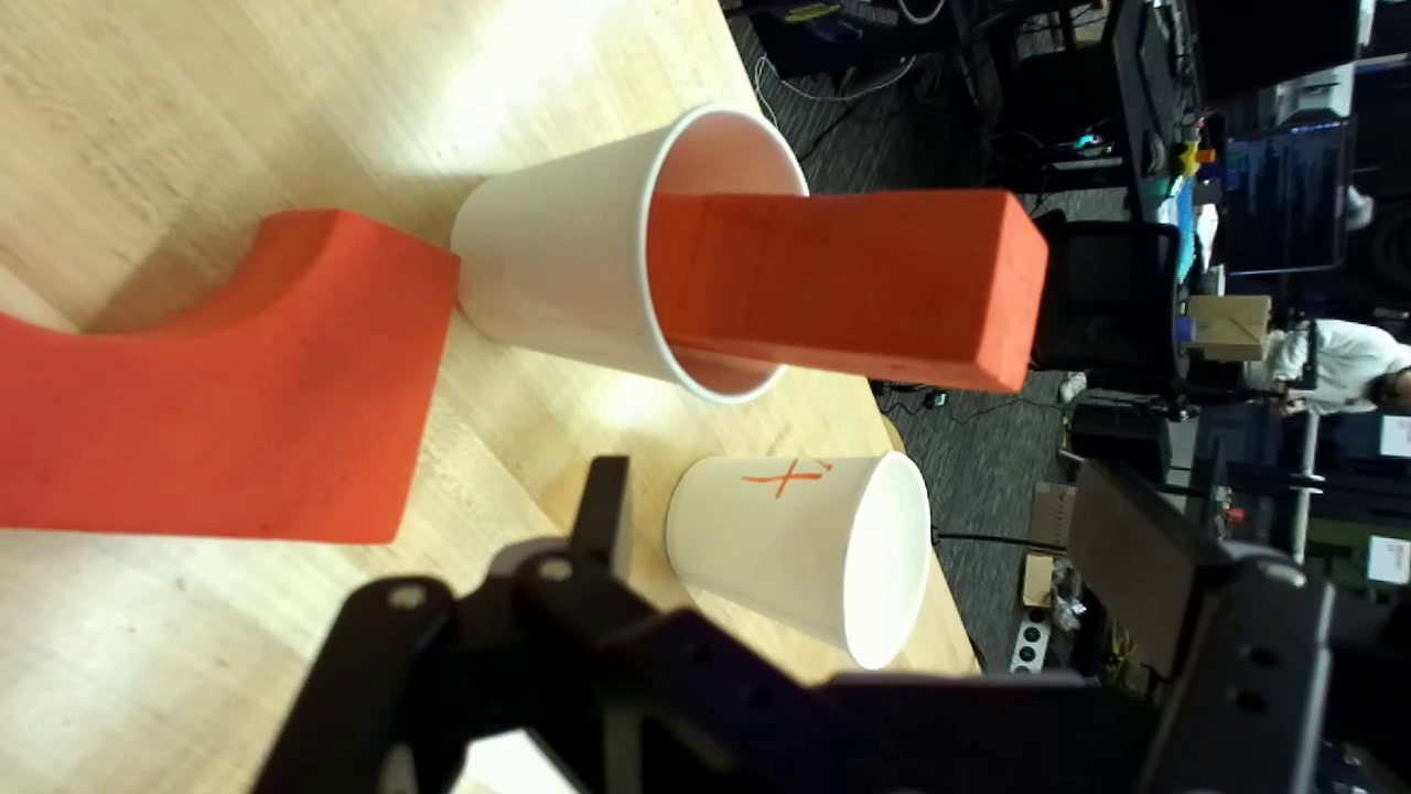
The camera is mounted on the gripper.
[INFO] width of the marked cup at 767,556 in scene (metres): 0.067
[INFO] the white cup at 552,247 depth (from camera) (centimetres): 21.2
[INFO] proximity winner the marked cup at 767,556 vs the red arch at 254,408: red arch
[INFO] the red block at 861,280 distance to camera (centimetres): 17.9
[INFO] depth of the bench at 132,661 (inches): 7.5
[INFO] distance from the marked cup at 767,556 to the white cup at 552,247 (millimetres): 151
